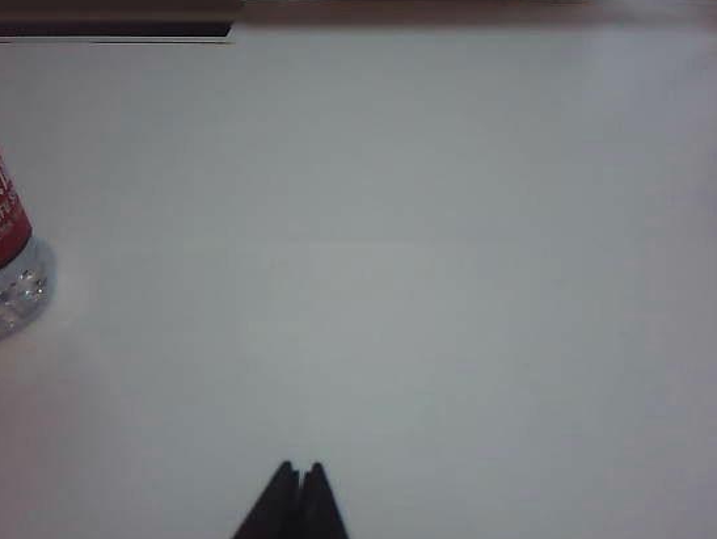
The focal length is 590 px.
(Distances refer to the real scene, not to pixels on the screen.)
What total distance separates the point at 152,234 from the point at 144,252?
1.7 centimetres

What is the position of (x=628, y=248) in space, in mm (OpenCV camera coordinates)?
(153, -12, 338)

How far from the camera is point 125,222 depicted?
36.2cm

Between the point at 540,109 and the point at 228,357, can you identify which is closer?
the point at 228,357

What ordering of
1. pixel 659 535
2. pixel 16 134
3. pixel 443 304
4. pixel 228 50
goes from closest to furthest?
pixel 659 535
pixel 443 304
pixel 16 134
pixel 228 50

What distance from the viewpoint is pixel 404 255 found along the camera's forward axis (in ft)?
1.097

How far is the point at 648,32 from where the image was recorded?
617mm

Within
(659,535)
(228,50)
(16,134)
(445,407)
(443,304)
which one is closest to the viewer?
(659,535)

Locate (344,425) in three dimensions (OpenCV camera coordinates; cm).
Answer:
(-0.6, 6.4, 24.8)

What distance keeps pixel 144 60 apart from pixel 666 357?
512mm

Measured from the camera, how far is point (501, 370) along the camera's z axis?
0.886 feet

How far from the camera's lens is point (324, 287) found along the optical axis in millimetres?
314

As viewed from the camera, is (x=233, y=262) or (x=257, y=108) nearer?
(x=233, y=262)

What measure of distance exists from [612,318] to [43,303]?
28.3 cm

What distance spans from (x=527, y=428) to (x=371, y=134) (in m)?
0.269

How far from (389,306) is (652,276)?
5.61 inches

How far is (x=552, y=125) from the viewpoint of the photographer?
457mm

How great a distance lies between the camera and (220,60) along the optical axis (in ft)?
1.859

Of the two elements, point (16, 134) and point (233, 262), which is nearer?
point (233, 262)

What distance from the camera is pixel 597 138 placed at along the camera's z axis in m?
0.440

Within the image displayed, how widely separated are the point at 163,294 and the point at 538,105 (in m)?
0.337

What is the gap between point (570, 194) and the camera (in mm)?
381

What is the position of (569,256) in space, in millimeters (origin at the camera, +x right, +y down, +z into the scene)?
(118, -7, 333)
